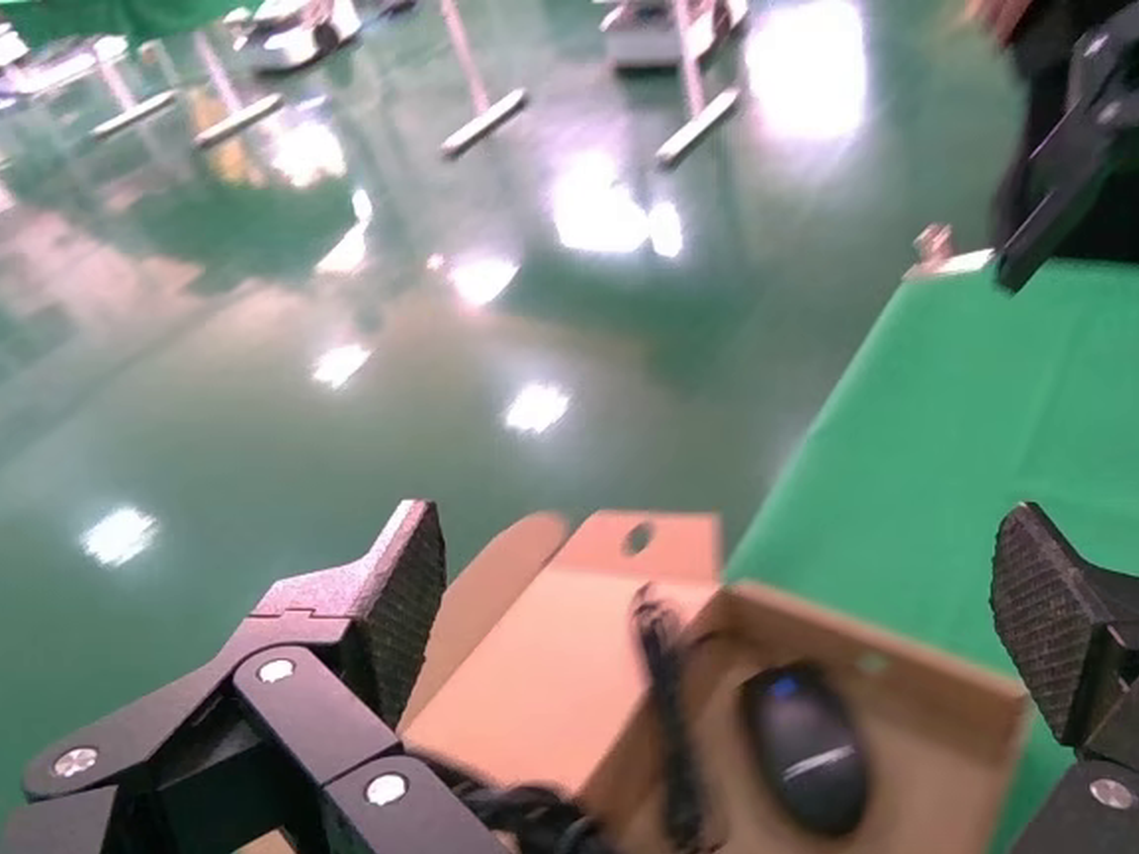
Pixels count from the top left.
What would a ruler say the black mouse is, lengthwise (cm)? about 9.6 cm
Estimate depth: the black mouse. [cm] about 45.2 cm
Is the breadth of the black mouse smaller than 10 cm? yep
